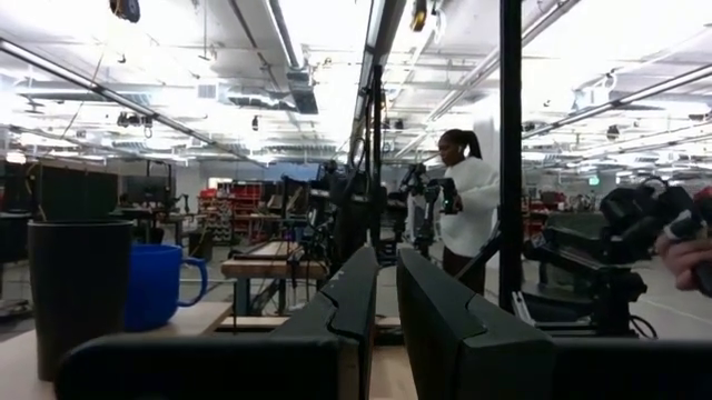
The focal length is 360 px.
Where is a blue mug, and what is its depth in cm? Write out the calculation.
Position in the image: (154, 303)
Edges: (163, 325), (171, 246)
Size in the image = √((171 - 163)² + (325 - 246)²) = 79 px
Actual size ≈ 9.6 cm
Depth = focal length · actual size / size in the image = 360 · 9.6 / 79 = 43.7 cm
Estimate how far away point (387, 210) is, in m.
0.676
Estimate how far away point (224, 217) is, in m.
5.699
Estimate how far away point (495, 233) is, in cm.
77.9
